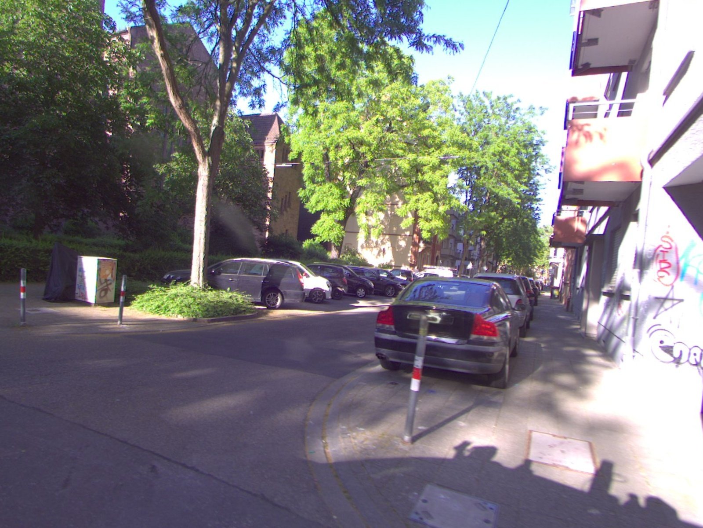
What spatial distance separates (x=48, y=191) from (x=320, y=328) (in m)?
9.67

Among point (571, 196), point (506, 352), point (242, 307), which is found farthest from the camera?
point (242, 307)

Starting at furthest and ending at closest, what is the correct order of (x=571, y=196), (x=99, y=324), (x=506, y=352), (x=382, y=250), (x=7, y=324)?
1. (x=382, y=250)
2. (x=571, y=196)
3. (x=99, y=324)
4. (x=7, y=324)
5. (x=506, y=352)

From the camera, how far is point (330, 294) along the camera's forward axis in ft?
57.0

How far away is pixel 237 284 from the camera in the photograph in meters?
13.7

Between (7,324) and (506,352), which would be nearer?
(506,352)

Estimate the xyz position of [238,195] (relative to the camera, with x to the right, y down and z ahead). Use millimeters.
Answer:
(-7003, -4086, 26659)

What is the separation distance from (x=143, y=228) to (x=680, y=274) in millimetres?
18882

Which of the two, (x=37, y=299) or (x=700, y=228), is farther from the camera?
(x=37, y=299)

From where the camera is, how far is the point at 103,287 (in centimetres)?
998

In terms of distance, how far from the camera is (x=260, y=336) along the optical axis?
8848mm

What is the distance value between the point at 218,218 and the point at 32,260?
12754 mm

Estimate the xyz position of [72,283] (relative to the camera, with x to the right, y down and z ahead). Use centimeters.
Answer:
(-670, 44, 1010)

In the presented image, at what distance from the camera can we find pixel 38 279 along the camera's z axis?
497 inches

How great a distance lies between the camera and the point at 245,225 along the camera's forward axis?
81.7ft

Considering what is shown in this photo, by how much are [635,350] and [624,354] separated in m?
1.12

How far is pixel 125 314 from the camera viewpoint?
31.4ft

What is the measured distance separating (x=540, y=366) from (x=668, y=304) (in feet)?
7.39

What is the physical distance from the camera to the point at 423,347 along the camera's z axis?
3.79m

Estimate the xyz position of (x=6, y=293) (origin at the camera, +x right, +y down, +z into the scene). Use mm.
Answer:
(-8300, 682, 10054)

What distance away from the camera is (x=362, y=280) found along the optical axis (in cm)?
2202

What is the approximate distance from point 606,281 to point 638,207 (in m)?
3.61

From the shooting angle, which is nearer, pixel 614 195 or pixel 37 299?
pixel 614 195
